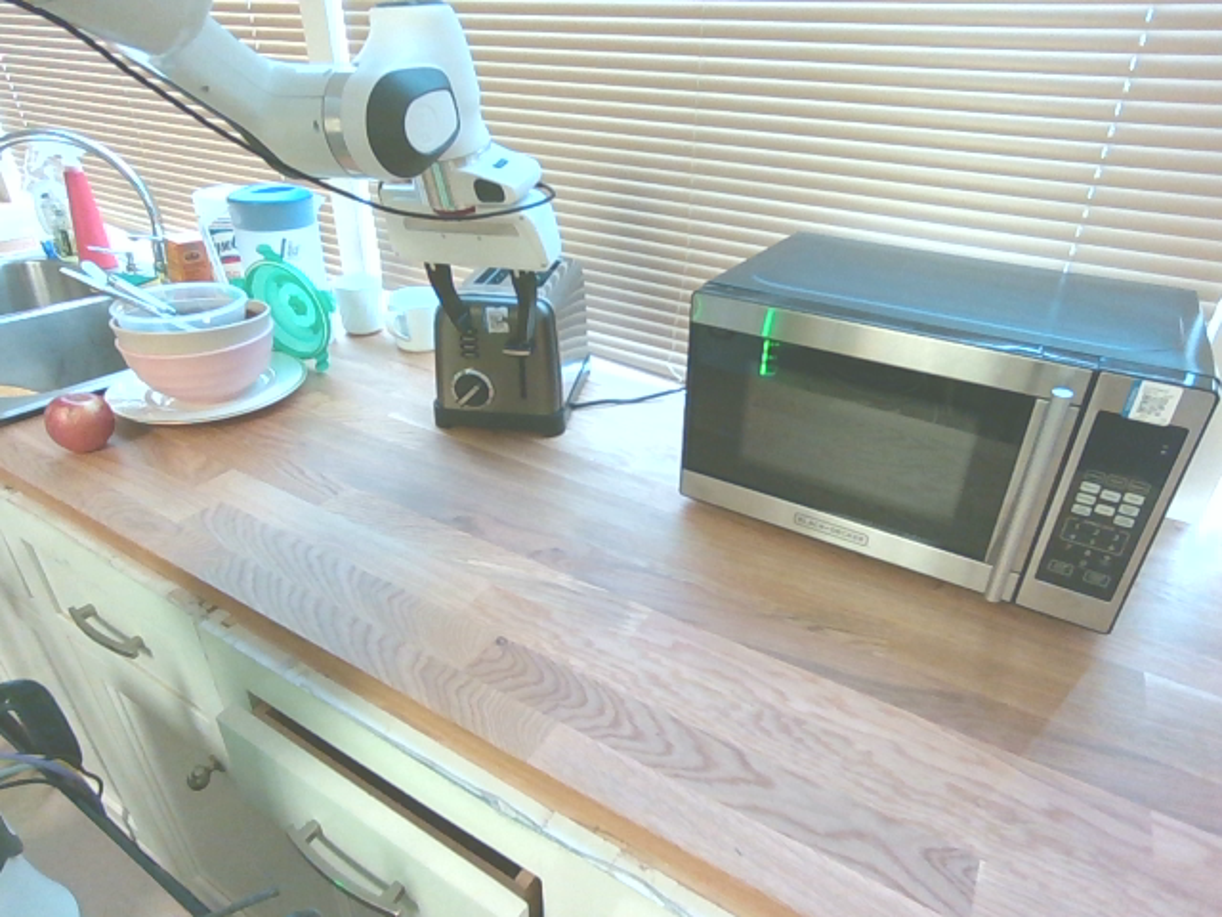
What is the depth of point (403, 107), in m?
0.612
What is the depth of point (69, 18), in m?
0.432
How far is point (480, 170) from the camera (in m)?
0.724
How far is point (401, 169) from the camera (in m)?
0.642
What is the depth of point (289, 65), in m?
0.646
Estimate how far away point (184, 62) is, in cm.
55.5
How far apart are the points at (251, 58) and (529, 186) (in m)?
0.253
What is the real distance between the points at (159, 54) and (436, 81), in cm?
21.9
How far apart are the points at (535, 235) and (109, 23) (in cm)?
38.6
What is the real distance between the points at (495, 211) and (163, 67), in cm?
29.4
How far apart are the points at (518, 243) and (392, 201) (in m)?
0.148
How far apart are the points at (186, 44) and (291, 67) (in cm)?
18.1
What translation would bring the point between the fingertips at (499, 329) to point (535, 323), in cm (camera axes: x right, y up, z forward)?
4.5, 0.3, -2.4
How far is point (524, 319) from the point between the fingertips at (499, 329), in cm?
5.3
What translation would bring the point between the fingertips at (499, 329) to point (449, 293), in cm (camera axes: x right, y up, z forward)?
-5.3, 3.7, -2.5
